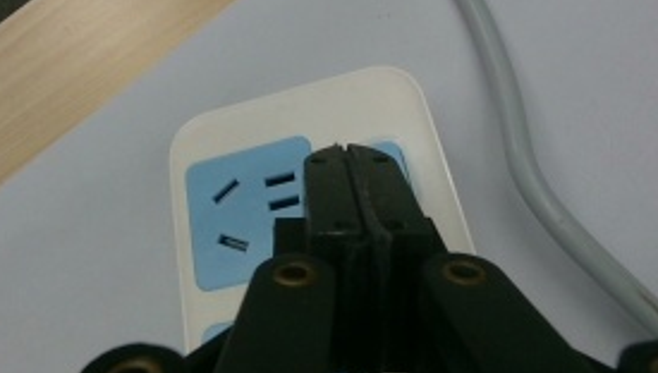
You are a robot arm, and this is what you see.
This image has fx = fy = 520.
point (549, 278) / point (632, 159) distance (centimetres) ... 4.3
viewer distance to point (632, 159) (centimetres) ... 14.9
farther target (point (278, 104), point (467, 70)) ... point (467, 70)
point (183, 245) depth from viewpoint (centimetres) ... 13.0
